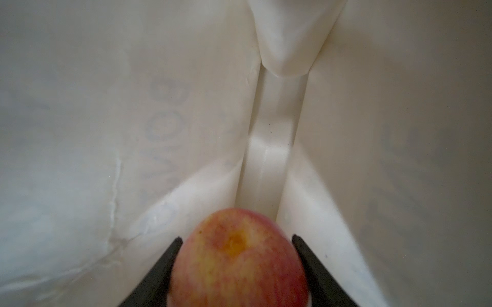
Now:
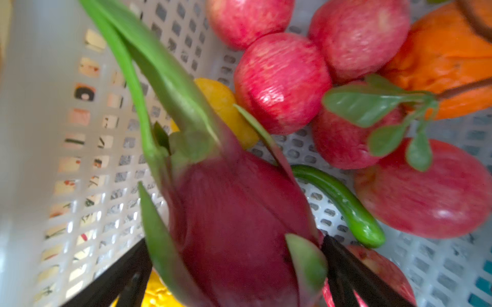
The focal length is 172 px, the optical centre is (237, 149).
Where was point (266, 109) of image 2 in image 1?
out of view
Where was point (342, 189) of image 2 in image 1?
out of view
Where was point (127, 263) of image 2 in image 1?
on the gripper
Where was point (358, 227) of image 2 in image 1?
out of view
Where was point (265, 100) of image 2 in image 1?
out of view
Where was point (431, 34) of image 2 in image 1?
out of view
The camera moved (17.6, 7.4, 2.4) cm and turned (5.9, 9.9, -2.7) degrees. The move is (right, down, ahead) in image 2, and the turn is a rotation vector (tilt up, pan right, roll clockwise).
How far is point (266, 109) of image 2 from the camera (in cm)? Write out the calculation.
In image 1: out of view, so can't triangulate
Depth: about 10.0 cm
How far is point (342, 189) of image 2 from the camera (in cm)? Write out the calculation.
In image 1: out of view, so can't triangulate
Depth: about 13.8 cm
